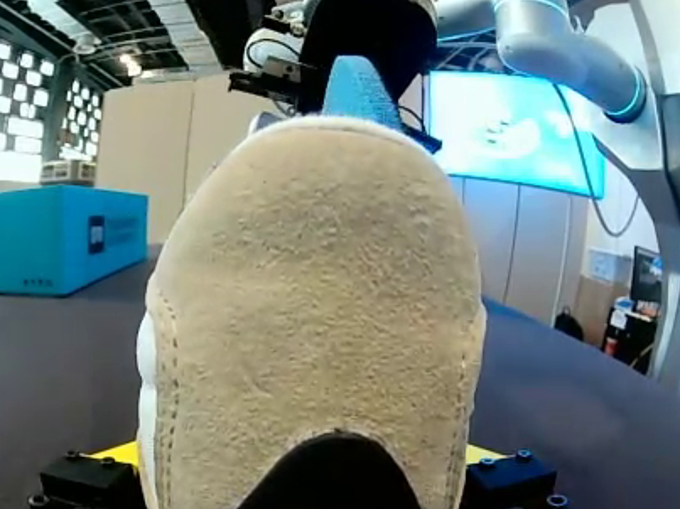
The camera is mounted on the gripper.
### What's the z-distance of the surface at (0, 204) from the camera? No need to be exact. Reply in plain English.
The surface at (0, 204) sits about 299 millimetres away.

### How much is the distance from the surface at (70, 275) to the surface at (0, 204)? No need to be exact. Reply in plain English.
Around 146 millimetres, point to point.

### Give me the depth of the surface at (532, 110). No need to be exact. Reply in plain English.
The depth is 1687 millimetres.

### What's the distance to the surface at (29, 86) from the camera position? No need to be exact. Reply in plain English.
That's 3682 millimetres.

### Distance of the surface at (481, 208) from the lens? No need to be exact. Reply in plain English.
Looks like 2388 millimetres.

### Distance, the surface at (481, 208) to the surface at (532, 110)? No need to be exact. Reply in plain English.
~858 millimetres

### Range to the surface at (66, 359)? No need to be exact. Reply in plain English.
Looks like 195 millimetres.

### Need depth of the surface at (134, 358) from the camera. No need to be exact. Reply in plain English.
Depth: 221 millimetres.

